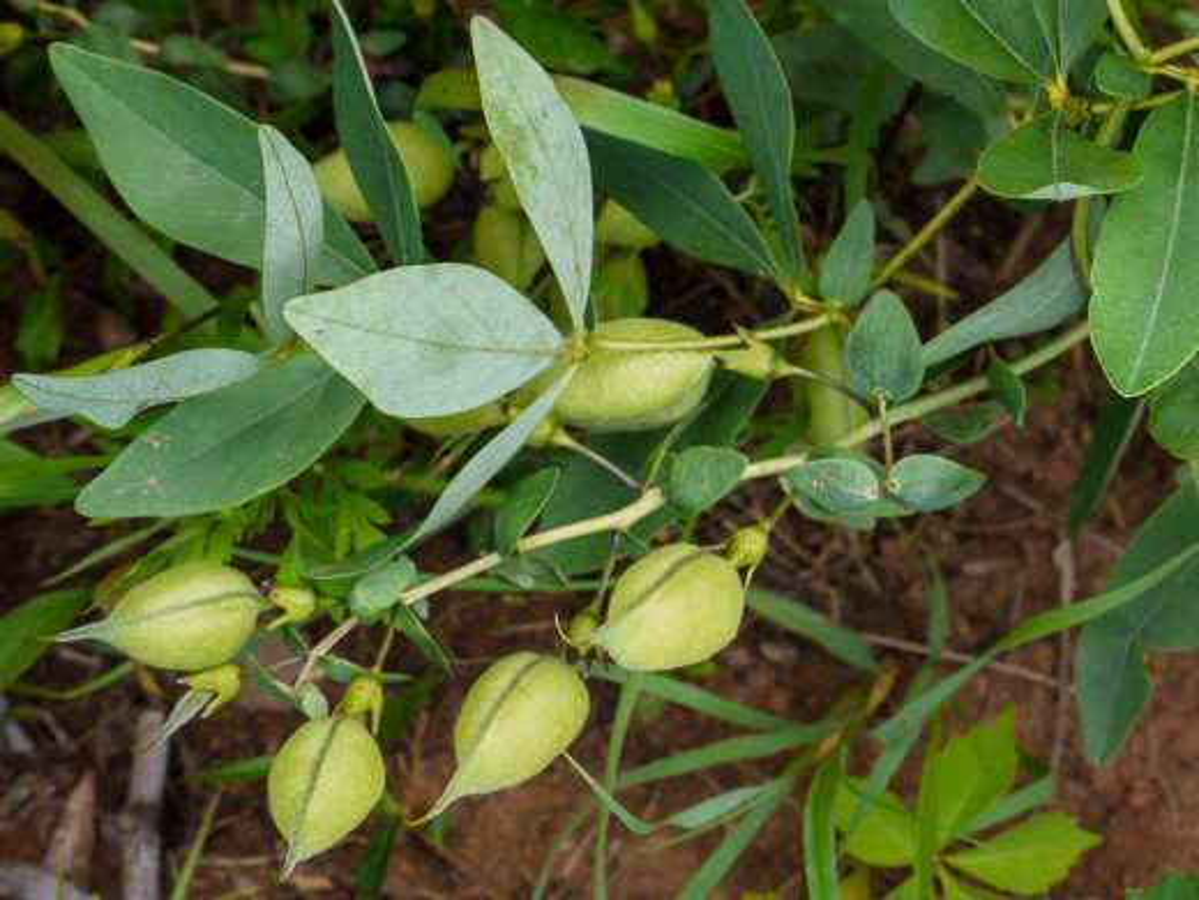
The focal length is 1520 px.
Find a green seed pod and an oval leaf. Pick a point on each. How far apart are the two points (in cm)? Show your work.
Green seed pod: pixel (181, 619), depth: about 31.4 cm
Oval leaf: pixel (427, 338), depth: about 30.3 cm
Offset across the image: about 7.7 cm
Depth offset = 31.4 - 30.3 = 1.1 cm
Straight-line distance = sqrt(offset across the image^2 + depth offset^2) = sqrt(7.7^2 + 1.1^2) = 7.8 cm
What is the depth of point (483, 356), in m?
0.314
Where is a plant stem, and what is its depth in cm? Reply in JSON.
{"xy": [745, 476], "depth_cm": 34.7}
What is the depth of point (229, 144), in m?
0.350
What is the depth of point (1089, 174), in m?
0.318
